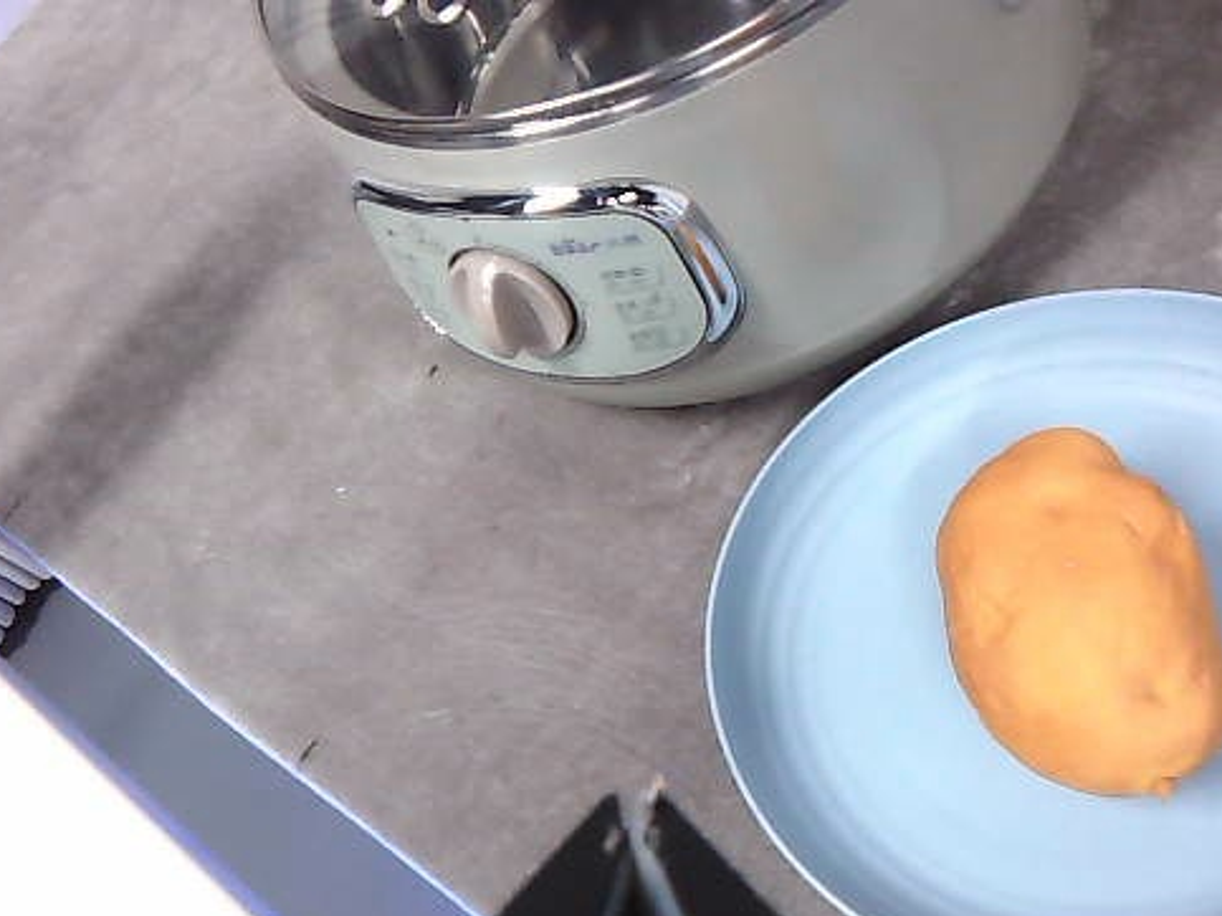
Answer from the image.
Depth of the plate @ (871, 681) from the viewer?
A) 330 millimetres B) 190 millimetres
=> A)
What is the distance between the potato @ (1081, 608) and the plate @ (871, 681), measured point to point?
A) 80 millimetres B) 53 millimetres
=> A)
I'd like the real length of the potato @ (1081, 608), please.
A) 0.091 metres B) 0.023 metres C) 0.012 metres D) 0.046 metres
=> A)
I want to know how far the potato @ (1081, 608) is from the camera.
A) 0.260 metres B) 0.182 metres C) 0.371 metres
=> A)
